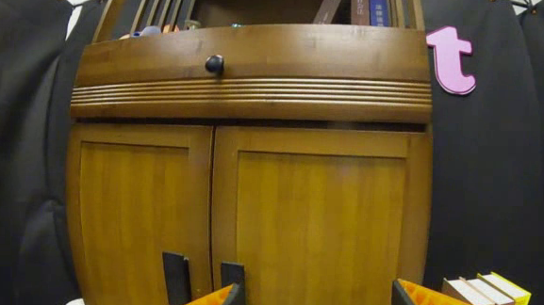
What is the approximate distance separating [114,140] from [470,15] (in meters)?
1.237

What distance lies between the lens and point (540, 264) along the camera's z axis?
650mm

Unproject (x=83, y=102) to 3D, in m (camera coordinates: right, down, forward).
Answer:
(-0.319, -0.091, 0.427)

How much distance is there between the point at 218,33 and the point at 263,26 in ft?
0.218

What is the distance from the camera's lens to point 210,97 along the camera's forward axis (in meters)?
0.384

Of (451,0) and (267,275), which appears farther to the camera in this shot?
(451,0)

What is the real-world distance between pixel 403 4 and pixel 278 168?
0.468m

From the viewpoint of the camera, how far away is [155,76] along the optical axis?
1.332ft

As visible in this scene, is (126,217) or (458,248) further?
(458,248)

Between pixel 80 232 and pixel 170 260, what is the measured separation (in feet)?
0.690

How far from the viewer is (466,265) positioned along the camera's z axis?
2.487 feet

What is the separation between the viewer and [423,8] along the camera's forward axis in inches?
35.08

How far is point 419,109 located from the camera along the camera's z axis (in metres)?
0.335

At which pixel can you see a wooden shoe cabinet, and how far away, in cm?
(251, 82), 37.7 cm

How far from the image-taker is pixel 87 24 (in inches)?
39.79

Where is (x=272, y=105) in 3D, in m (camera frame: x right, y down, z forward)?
(-0.001, -0.065, 0.367)

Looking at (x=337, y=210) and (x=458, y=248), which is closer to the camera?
(x=337, y=210)

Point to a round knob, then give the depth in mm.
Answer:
(214,64), 371 mm

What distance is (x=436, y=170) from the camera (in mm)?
811
